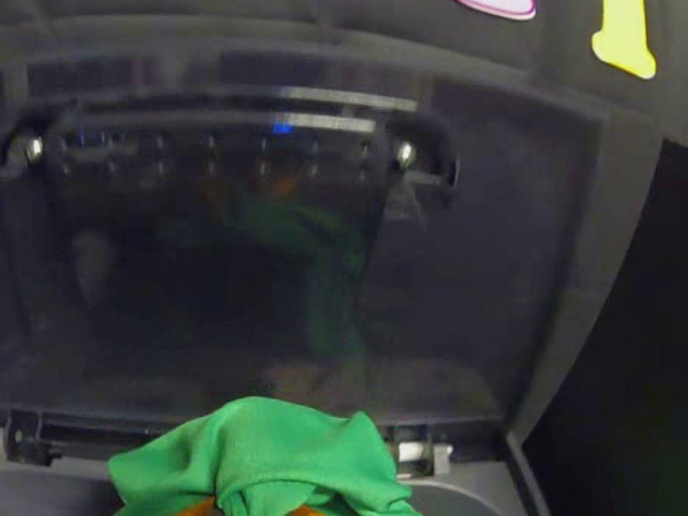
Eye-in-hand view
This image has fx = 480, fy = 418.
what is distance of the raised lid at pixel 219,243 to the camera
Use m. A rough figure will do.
Roughly 0.19 m from the viewpoint.
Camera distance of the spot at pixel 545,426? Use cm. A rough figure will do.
30 cm or so.
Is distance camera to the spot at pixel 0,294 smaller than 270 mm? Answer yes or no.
Yes
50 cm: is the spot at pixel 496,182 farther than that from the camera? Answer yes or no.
No
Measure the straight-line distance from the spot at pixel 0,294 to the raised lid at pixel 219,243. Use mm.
It's about 110 mm.
